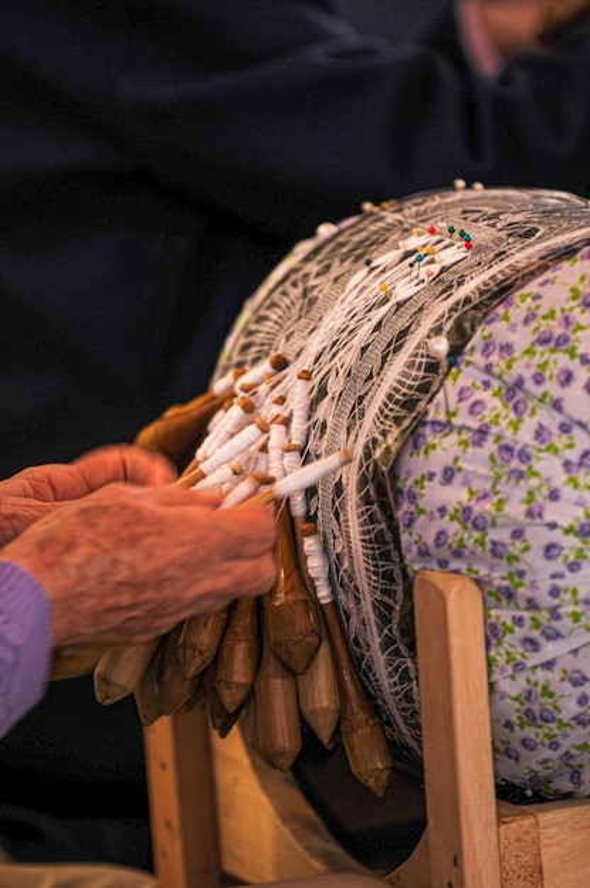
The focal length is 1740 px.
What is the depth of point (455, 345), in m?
0.781
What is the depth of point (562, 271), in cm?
77.1
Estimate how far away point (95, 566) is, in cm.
73.0
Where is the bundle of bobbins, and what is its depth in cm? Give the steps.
Position in the image: (268, 630)
Edges: (234, 370), (277, 766)
Size in pixels = √((277 − 234)² + (766 − 370)²) = 398 px
True size ≈ 19.0 cm
Depth = focal length × true size ÷ size in pixels = 1740 × 19.0 ÷ 398 = 83.1 cm
